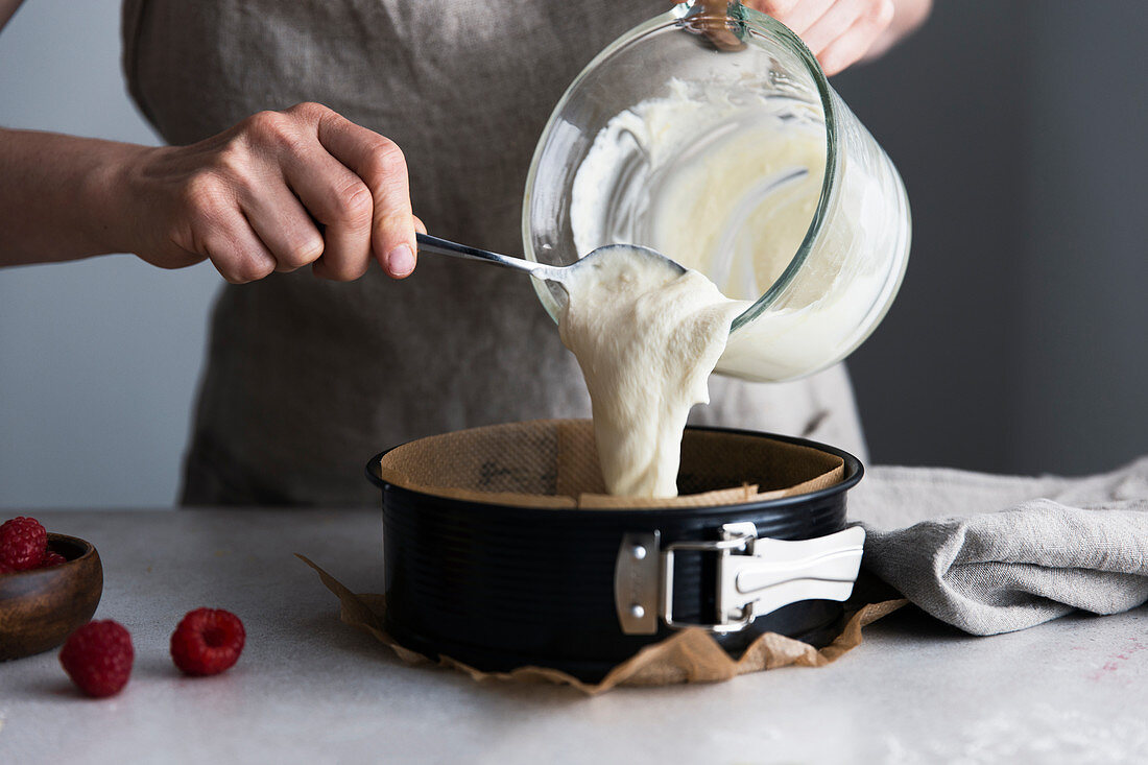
The photo places the parchment paper liner at x=578, y=483 at a depth of 27.1 in.
From where the picture was taken, the raspberry at x=99, y=658 is about 21.8 in away.
The metal spoon appears at a camera distance of 25.0 in.
As the crow flies, the metal spoon at x=541, y=267 to the parchment paper liner at x=578, y=483 is 4.0 in.
The scene depth at point x=945, y=626 is 24.7 in.
The distance between the lens and point x=1120, y=597 is 25.1 in.
The depth of point x=698, y=542 is 21.9 in.
